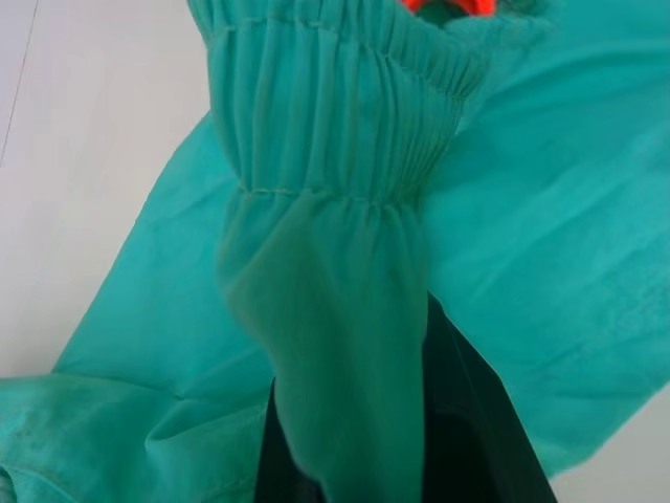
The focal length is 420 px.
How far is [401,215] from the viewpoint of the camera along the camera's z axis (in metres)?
0.067

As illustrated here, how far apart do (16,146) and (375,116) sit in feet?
0.946

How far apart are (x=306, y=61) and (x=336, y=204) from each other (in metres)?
0.022

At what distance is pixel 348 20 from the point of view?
6.3 centimetres

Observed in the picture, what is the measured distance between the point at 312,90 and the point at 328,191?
1.6cm

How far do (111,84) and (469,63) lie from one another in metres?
0.246

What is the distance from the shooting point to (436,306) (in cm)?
6.8

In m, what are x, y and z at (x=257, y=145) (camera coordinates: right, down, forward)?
(-0.012, -0.017, 0.064)

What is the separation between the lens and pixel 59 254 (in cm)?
22.3

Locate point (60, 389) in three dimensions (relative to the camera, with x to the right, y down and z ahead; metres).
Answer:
(-0.108, 0.053, 0.159)

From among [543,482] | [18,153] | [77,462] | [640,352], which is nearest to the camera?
[543,482]

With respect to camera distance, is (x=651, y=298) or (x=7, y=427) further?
(x=7, y=427)

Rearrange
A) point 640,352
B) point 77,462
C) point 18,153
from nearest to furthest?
1. point 640,352
2. point 77,462
3. point 18,153

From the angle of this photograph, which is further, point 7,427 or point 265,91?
point 7,427

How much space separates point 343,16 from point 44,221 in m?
0.237

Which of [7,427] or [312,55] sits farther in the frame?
[7,427]

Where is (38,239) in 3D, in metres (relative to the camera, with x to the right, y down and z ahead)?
(-0.167, -0.008, 0.229)

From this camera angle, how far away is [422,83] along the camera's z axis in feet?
0.237

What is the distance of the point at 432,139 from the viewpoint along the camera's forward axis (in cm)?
7.5

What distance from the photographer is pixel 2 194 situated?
24.7 cm

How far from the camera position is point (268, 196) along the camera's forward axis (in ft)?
0.212

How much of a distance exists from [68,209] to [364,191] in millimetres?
222

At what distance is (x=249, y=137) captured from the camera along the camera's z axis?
0.064m
